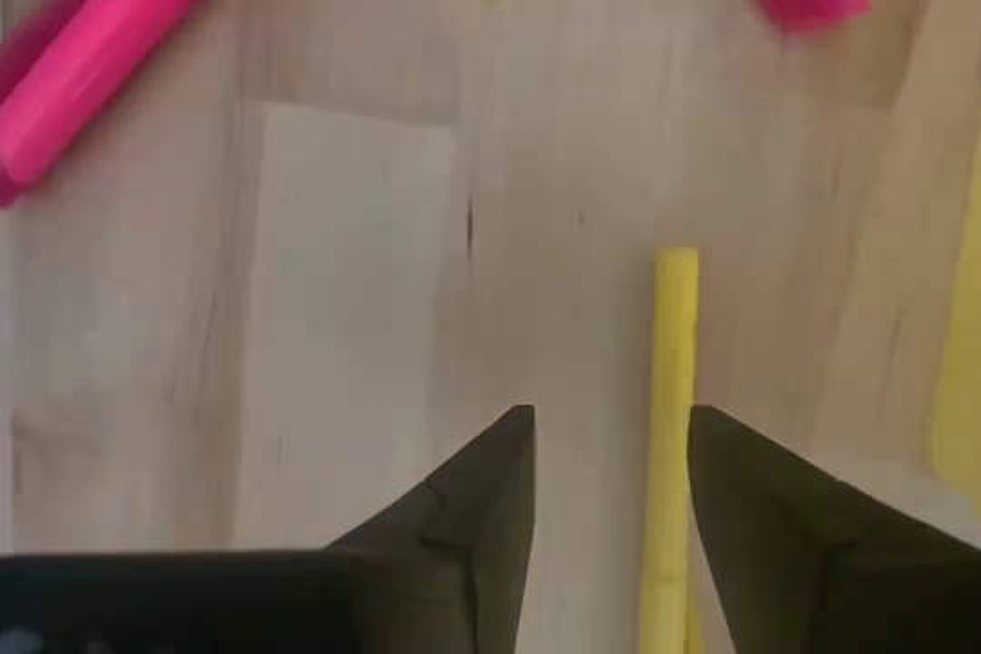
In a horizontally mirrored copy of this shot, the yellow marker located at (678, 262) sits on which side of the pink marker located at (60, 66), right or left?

Left

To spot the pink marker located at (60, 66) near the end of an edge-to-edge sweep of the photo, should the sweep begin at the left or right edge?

Right

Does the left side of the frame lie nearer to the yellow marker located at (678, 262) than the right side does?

No

